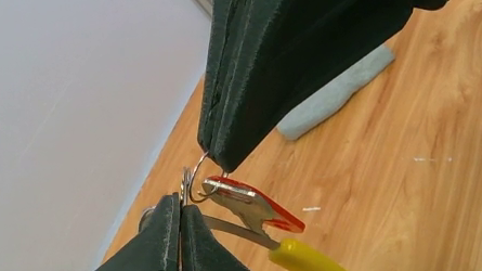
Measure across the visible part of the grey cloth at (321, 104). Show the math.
True size ≈ 19.0 cm
Opposite edges: (283, 133), (392, 53)
Apparent size = √((392 - 283)² + (133 - 53)²) = 135 px
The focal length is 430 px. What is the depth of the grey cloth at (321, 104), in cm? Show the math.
Depth = focal length × true size / apparent size = 430 × 19.0 / 135 = 60.5 cm
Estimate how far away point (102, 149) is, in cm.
84.0
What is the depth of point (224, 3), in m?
0.114
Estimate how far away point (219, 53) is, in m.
0.117
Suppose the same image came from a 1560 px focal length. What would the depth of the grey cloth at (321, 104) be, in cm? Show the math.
Depth = focal length × true size / apparent size = 1560 × 19.0 / 135 = 219.6 cm
